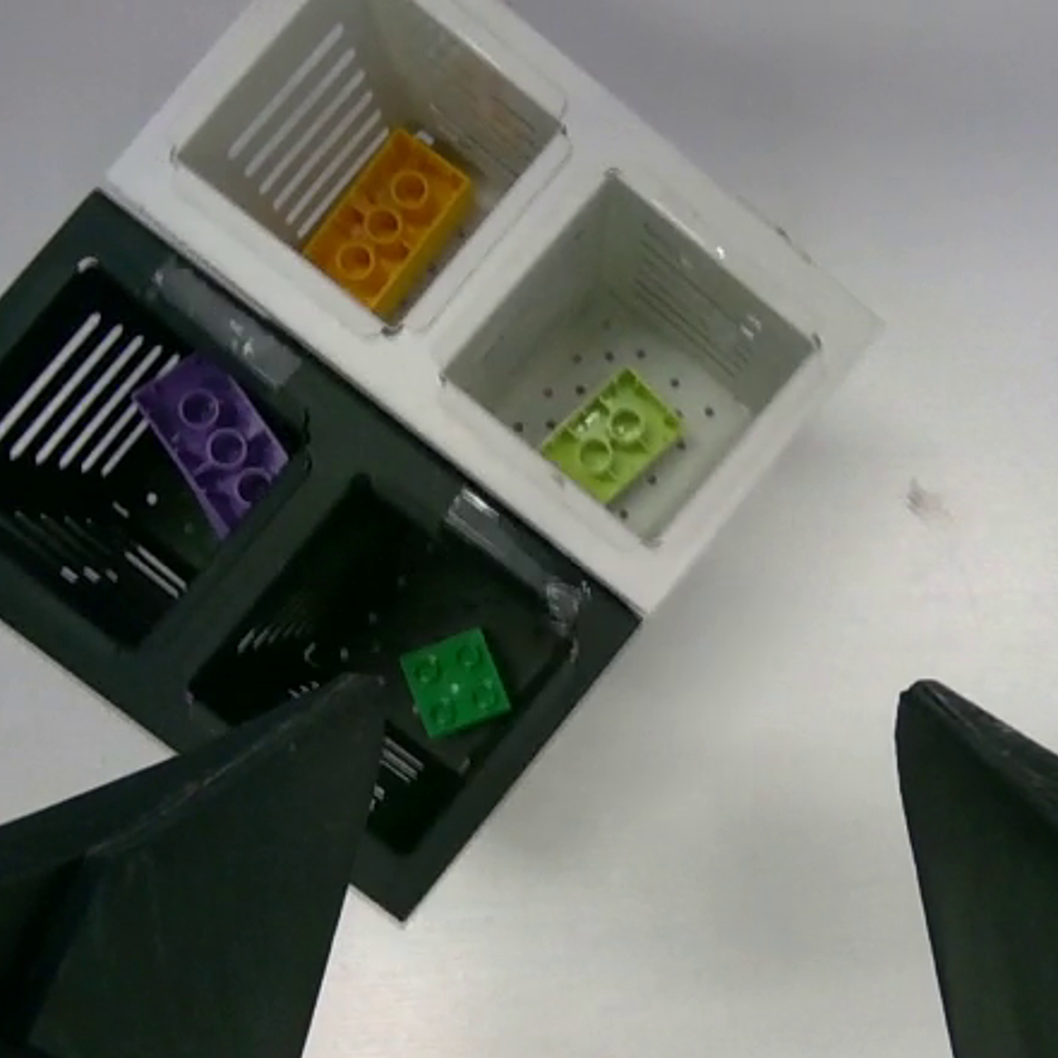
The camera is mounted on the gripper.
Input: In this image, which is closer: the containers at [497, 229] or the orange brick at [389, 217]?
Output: The closer one is the containers.
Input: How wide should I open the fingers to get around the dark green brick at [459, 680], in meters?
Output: 0.032 m wide.
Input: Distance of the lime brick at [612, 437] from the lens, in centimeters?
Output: The lime brick at [612, 437] sits about 34.0 cm away.
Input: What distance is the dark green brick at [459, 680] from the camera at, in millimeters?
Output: About 340 mm.
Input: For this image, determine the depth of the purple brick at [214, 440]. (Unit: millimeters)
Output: Looks like 314 mm.
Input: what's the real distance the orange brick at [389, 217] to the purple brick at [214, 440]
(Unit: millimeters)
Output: Around 101 mm.
